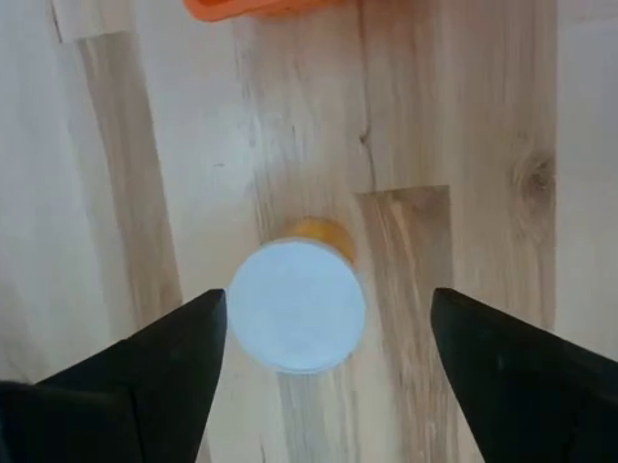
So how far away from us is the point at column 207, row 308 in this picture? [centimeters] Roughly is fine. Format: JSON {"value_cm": 9}
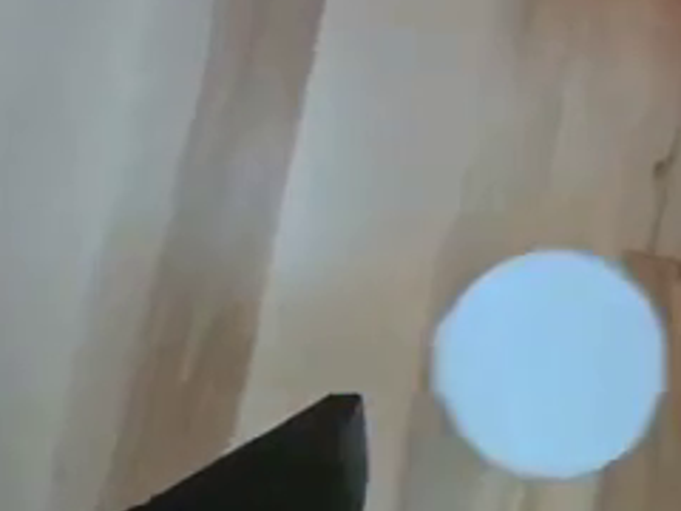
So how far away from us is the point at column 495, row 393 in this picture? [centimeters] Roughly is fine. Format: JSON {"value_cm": 18}
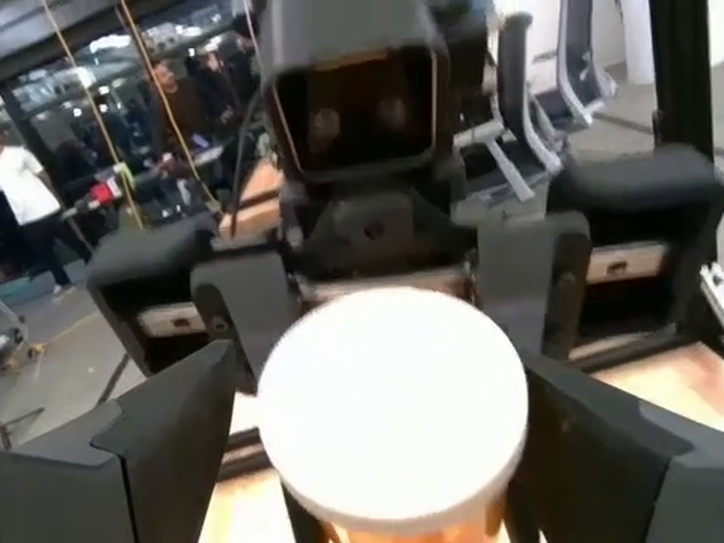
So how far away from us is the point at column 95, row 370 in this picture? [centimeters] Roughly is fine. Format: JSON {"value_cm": 303}
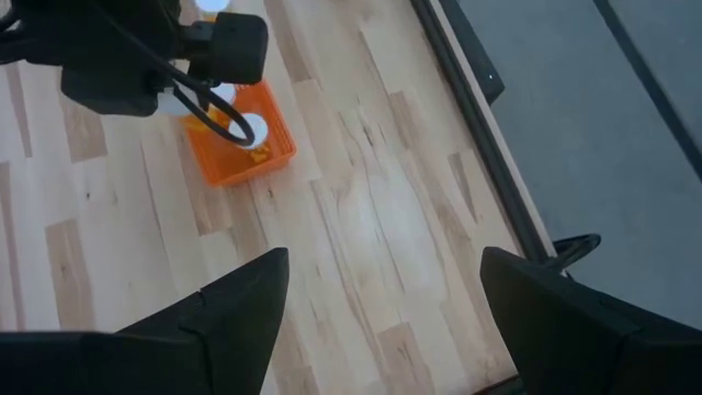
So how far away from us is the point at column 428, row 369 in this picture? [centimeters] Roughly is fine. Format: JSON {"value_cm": 44}
